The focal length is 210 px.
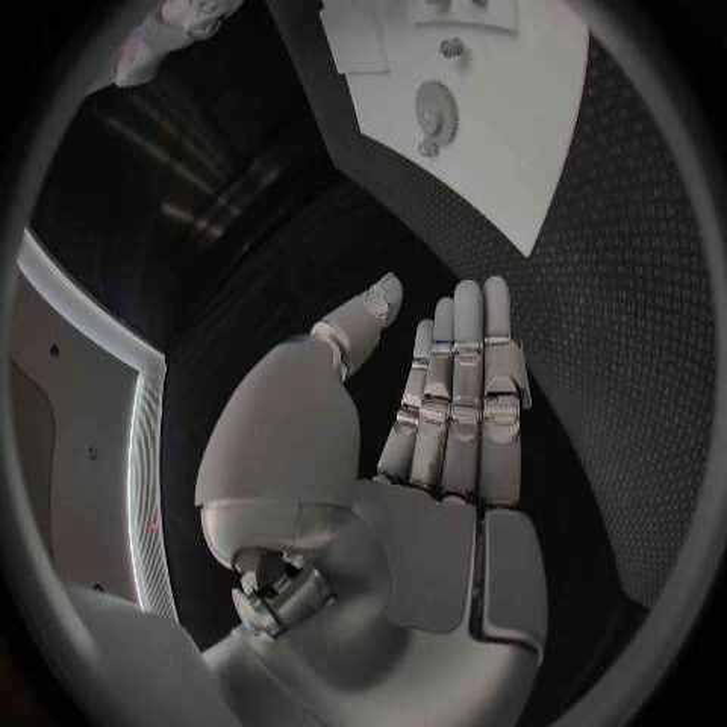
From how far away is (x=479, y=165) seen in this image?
0.165 m

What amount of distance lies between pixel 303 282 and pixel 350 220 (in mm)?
483

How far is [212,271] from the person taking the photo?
1385 mm

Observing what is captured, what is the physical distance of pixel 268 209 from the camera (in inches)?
53.65

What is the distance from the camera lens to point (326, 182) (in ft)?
4.602

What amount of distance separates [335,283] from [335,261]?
0.487 feet

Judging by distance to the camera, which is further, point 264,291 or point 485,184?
point 264,291

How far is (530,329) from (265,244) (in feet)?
5.753

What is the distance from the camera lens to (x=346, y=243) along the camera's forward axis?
122.2 cm

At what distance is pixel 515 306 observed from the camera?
239 mm

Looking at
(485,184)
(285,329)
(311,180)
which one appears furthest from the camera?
(311,180)

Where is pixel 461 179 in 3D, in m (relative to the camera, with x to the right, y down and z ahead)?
(0.116, -0.185, 0.203)

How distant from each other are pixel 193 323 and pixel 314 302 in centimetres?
122.0

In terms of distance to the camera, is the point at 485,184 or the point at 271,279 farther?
the point at 271,279

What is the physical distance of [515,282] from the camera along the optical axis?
0.710 ft

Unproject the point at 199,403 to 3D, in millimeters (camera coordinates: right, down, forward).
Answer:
(-1119, 201, 1110)

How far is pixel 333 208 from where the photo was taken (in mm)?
1385

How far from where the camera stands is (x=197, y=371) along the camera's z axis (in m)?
1.200

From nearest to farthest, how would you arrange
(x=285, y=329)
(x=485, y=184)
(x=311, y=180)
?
(x=485, y=184)
(x=285, y=329)
(x=311, y=180)

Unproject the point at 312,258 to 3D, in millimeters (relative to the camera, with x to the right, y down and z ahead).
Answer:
(-350, -556, 1245)

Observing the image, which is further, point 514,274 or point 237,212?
point 237,212

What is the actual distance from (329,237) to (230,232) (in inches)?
32.36

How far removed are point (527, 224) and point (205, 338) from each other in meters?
1.785
